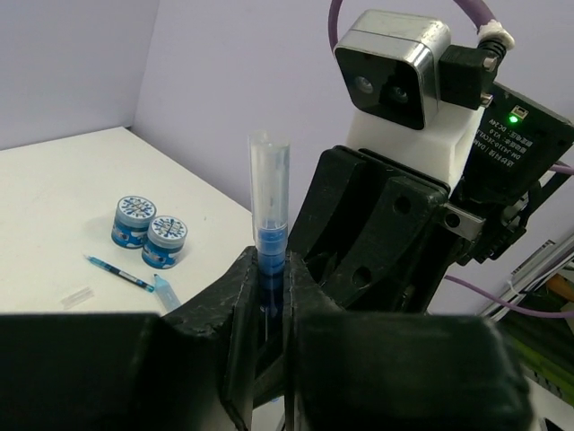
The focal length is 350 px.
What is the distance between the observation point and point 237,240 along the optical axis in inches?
30.11

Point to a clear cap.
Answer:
[269, 197]

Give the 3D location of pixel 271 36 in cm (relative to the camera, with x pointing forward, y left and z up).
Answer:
(73.6, 3.3, 38.3)

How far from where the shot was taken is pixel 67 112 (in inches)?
29.63

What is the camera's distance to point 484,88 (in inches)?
5.34

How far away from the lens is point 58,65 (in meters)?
0.671

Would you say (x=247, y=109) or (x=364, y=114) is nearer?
(x=364, y=114)

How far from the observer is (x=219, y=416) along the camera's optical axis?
67 millimetres

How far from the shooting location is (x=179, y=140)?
92.3cm

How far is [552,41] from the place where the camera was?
22.17 inches

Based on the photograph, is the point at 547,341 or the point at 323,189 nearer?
the point at 323,189

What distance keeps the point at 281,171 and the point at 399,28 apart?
0.273ft

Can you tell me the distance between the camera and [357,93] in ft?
0.530

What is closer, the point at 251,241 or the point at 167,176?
the point at 251,241

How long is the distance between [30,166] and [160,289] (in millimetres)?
370

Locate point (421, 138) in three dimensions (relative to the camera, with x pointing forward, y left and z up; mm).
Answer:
(155, -59, 35)

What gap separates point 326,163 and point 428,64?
59 millimetres

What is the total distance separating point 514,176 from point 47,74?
31.11 inches
